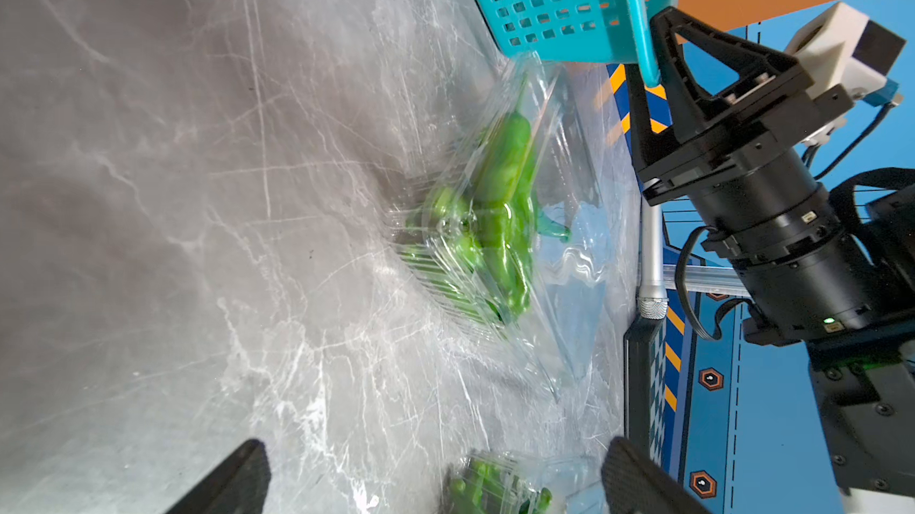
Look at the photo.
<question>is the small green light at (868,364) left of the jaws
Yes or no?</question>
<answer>no</answer>
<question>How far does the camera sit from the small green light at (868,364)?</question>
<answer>204 mm</answer>
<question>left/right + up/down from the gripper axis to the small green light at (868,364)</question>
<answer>242 mm right, then 57 mm down</answer>
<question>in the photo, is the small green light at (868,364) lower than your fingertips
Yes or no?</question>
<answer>no</answer>
